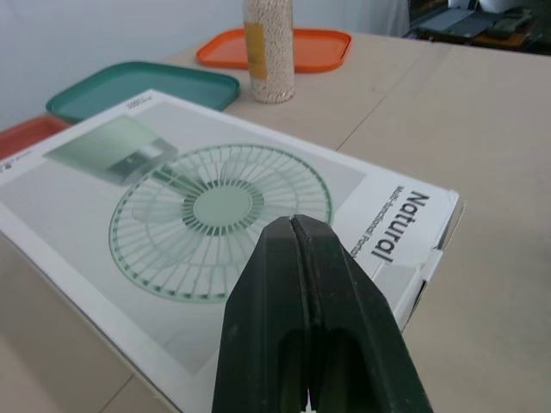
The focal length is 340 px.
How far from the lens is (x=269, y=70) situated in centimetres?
40.3

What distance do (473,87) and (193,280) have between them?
452mm

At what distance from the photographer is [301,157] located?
0.20m

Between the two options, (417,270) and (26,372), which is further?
(26,372)

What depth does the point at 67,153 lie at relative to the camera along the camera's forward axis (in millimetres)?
216

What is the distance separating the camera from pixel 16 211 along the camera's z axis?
18.1 cm

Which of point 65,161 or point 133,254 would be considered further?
point 65,161

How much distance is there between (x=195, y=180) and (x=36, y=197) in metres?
0.09

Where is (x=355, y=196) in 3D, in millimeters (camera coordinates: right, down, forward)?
(41, -5, 177)

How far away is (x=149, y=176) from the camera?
0.645 feet

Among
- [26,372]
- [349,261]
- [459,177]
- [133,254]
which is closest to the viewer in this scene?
[349,261]

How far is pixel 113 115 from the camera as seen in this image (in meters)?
0.25

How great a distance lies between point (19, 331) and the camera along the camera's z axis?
0.22 metres

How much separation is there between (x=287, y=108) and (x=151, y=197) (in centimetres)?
27.6

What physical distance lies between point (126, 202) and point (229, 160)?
6.3 centimetres

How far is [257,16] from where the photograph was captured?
1.207 ft

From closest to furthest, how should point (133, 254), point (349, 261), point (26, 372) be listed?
point (349, 261) → point (133, 254) → point (26, 372)

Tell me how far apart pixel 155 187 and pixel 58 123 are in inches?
11.65

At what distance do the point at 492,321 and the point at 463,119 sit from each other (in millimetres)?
254

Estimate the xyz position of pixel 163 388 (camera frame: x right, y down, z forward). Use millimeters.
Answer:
(-39, 62, 115)

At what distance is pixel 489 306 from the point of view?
217 millimetres

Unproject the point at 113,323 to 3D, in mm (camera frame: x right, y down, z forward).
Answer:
(-65, 46, 133)

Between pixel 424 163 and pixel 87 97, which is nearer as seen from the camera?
pixel 424 163
